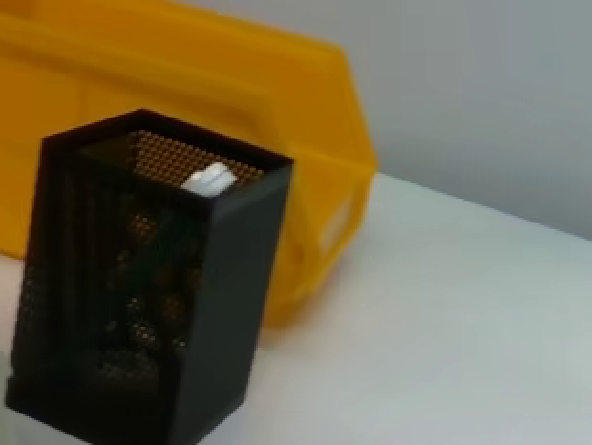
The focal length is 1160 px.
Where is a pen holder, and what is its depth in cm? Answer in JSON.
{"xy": [146, 277], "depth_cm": 40.9}
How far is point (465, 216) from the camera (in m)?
0.788
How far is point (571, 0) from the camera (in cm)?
82.1
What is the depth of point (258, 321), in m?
0.469
